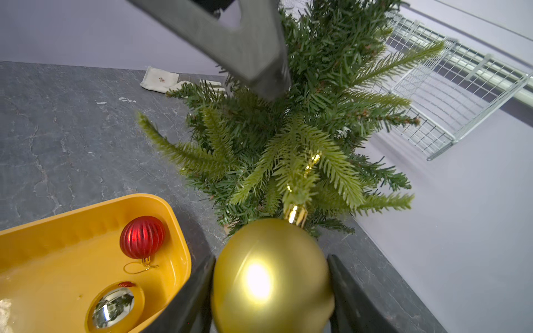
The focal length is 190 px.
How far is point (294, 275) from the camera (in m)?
0.068
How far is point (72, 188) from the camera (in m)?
0.320
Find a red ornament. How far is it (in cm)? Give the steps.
Pixel: (141, 237)
Edges: (127, 224), (158, 250)
Apparent span = √((158 - 127)² + (250 - 224)²) = 40 px
True span ≈ 5.6 cm
Distance = focal length × true span / apparent span = 190 × 5.6 / 40 = 26.6 cm
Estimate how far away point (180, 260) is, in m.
0.281
